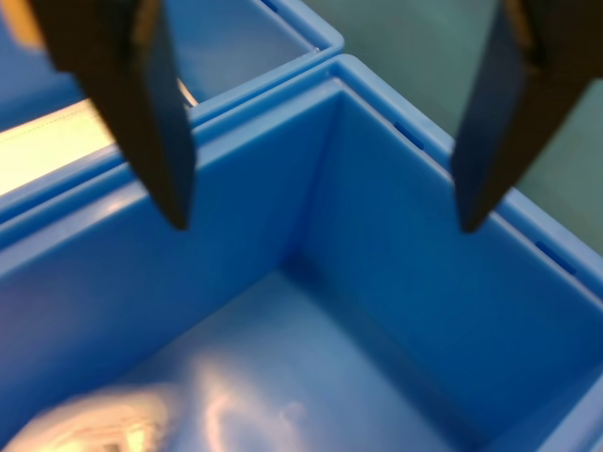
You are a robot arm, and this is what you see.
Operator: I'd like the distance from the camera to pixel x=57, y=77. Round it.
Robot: I'd say 32 cm.
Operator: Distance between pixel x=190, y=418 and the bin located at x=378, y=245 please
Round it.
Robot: ~11 cm
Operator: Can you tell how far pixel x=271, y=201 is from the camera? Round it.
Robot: Approximately 24 cm.
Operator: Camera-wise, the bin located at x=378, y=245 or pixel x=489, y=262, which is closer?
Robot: It looks like pixel x=489, y=262 is nearer.
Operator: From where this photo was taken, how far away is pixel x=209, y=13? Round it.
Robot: About 27 cm from the camera.
